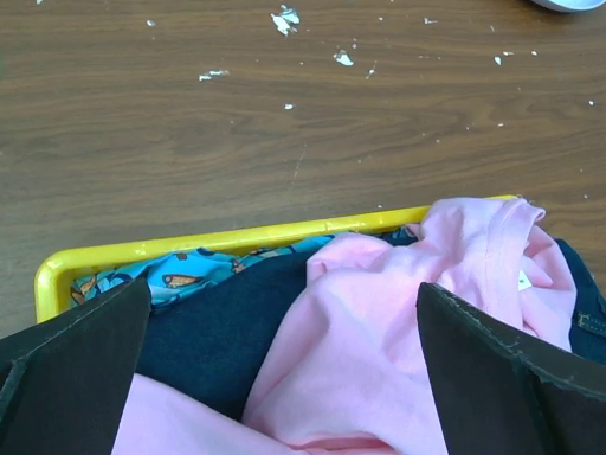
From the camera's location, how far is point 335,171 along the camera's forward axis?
40.8 centimetres

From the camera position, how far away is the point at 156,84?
0.373 metres

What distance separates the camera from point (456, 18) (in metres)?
0.487

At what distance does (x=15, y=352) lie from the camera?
0.291 ft

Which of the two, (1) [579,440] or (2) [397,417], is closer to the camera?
(1) [579,440]

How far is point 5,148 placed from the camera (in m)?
0.330

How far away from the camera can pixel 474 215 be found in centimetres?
29.8

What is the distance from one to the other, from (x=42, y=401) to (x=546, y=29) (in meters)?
0.615

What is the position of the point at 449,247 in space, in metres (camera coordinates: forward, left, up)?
(0.288, -0.091, -0.012)

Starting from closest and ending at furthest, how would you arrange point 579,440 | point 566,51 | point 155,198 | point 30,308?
point 579,440
point 30,308
point 155,198
point 566,51

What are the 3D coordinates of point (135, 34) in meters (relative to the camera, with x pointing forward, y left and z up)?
(0.375, 0.138, 0.159)

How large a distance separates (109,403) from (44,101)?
30.1cm

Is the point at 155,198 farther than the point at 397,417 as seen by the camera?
Yes

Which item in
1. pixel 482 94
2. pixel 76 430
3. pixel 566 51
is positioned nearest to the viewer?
pixel 76 430

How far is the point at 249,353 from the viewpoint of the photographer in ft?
0.869

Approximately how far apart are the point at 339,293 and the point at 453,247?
8.3 centimetres

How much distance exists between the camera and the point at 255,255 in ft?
1.013

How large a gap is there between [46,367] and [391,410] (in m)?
0.167

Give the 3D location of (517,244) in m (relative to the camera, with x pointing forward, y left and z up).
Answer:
(0.279, -0.131, -0.010)

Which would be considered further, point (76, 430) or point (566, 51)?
point (566, 51)

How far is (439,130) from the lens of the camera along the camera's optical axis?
452 mm

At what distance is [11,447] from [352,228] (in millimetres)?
265

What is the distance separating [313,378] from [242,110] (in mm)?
245
